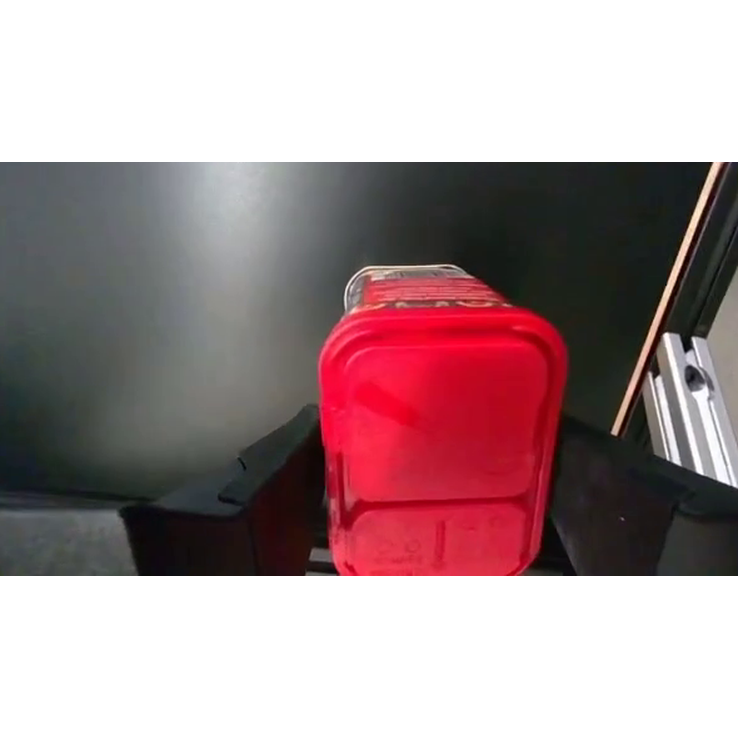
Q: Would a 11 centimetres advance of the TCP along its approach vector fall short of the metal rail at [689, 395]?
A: No.
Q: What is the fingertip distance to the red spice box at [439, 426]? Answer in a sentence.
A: The straight-line distance between the gripper tips and the red spice box at [439, 426] is 3.0 centimetres.
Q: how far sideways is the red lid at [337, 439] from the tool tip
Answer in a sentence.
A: Seen from the wrist camera, the red lid at [337, 439] is offset from the fingertips by 2.1 centimetres to the left.
